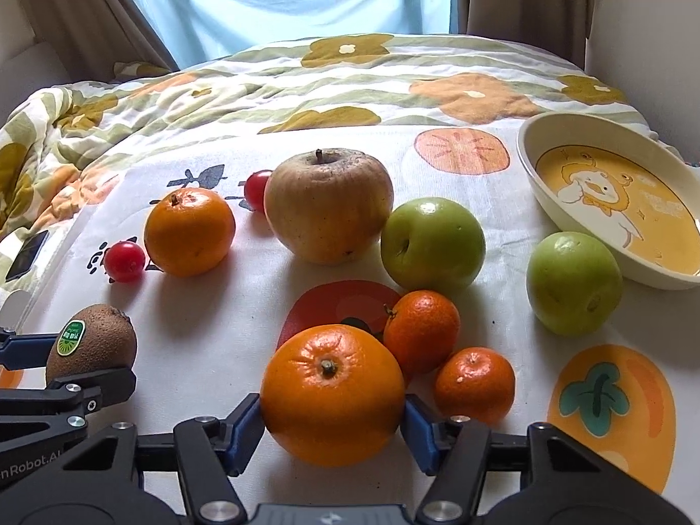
Which way the orange seen at x=333, y=392 moves to reach the green apple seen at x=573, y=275, left or right in the image: right.
Measured against the brown kiwi, the cream oval dish seen at x=602, y=179 falls to the right in the image.
Pushing the orange seen at x=333, y=392 to the cream oval dish seen at x=602, y=179 moves it, in depth from the camera, farther
In this shot, the vertical image direction of the green apple with respect to the cream oval dish seen at x=602, y=179 is down.
the on-screen vertical direction for getting the orange seen at x=333, y=392 to the green apple is up
toward the green apple, the camera-relative depth direction for the cream oval dish seen at x=602, y=179: closer
toward the brown kiwi, the camera-relative depth direction for the cream oval dish seen at x=602, y=179: closer
The way the cream oval dish seen at x=602, y=179 must go, vertically in the frame, to land at the brown kiwi is down.
